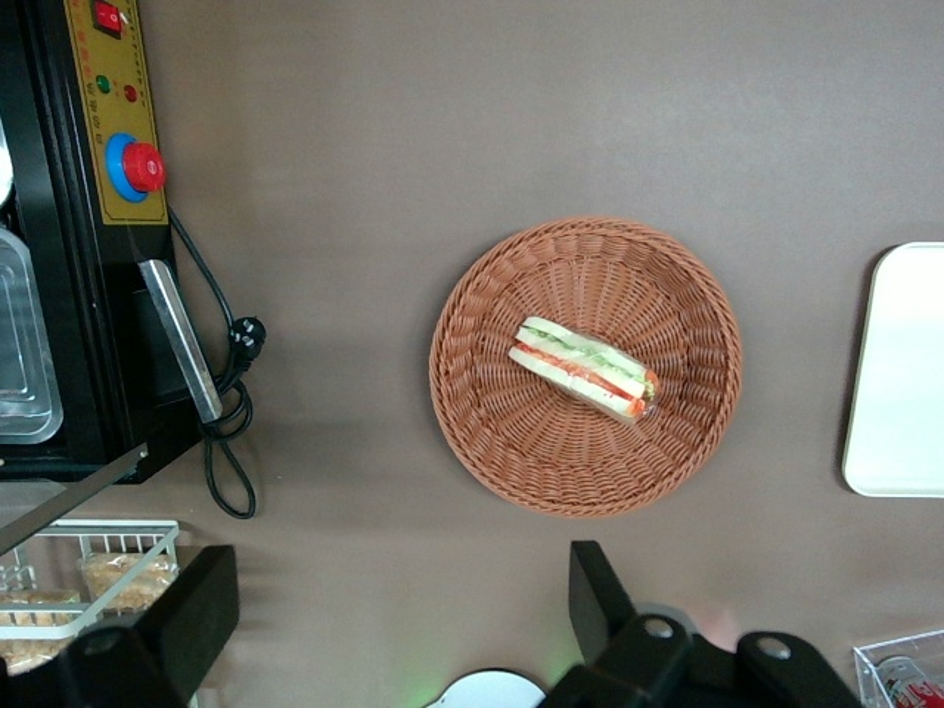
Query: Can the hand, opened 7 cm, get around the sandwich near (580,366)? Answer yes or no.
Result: yes
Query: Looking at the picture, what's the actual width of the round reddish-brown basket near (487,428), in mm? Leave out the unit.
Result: 292
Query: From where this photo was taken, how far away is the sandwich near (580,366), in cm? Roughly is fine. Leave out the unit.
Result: 50
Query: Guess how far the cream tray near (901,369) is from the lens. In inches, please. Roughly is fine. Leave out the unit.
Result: 23
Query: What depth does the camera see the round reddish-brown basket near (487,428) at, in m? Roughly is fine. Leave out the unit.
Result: 0.59
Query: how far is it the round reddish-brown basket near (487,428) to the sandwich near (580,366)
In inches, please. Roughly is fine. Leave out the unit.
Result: 5
